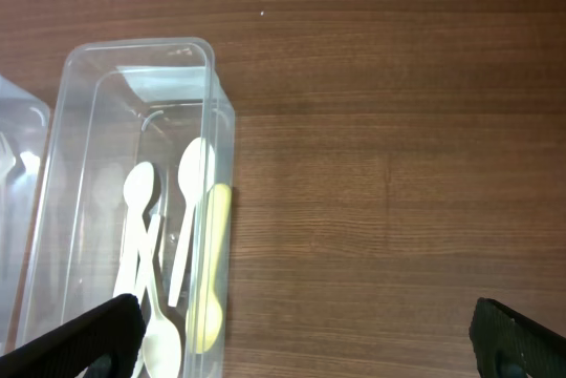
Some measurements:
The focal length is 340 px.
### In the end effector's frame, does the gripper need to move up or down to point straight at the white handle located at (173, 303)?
Shift down.

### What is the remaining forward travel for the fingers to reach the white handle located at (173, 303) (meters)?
0.182 meters more.

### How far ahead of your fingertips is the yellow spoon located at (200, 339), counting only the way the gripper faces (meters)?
0.143 meters more.

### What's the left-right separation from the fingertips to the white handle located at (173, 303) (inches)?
5.2 inches to the left, more or less.

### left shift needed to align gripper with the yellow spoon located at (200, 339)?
yes

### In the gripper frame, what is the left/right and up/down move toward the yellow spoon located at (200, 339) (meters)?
It's 0.093 meters to the left and 0.173 meters down.

